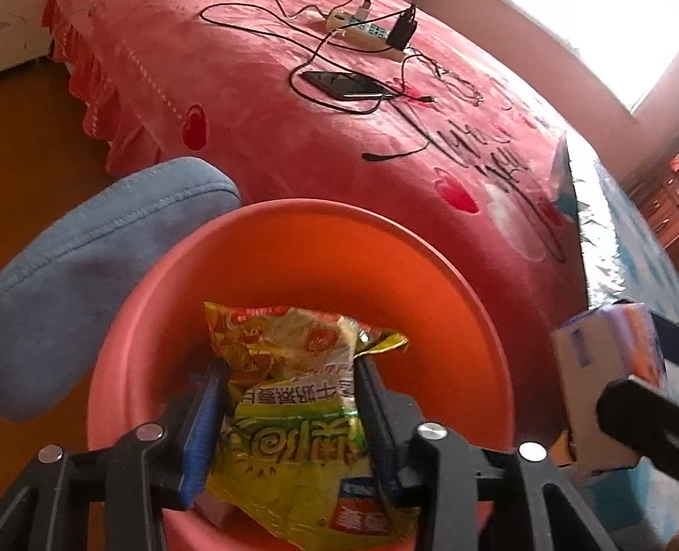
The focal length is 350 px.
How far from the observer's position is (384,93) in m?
0.427

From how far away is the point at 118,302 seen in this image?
185 mm

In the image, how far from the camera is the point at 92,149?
718 mm

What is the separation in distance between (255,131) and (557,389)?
0.383 metres

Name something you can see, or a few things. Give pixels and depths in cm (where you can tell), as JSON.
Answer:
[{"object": "phone", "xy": [342, 84], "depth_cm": 38.5}, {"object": "open salmon-pink bin", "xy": [312, 231], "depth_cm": 20.4}, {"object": "pink bed", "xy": [353, 123], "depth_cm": 32.4}, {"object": "yellow-green snack bag", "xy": [302, 418], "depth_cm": 8.6}, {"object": "tissue pack", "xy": [603, 361]}]

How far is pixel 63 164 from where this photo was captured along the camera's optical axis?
66.5cm

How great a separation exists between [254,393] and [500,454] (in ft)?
0.225

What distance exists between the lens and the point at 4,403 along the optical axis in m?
0.125

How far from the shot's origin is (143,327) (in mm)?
120

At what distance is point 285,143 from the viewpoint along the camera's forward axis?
316 mm

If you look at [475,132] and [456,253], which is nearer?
[456,253]

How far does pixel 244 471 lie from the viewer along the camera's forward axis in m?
0.080

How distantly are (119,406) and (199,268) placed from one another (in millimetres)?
77

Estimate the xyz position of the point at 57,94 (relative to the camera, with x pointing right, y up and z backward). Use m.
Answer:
(-0.937, 0.641, -0.775)

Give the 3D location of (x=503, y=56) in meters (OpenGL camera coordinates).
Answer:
(1.327, 1.652, -2.074)

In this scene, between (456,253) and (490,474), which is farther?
(456,253)

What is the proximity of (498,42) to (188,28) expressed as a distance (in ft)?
8.651

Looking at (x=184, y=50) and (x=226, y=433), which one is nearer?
(x=226, y=433)
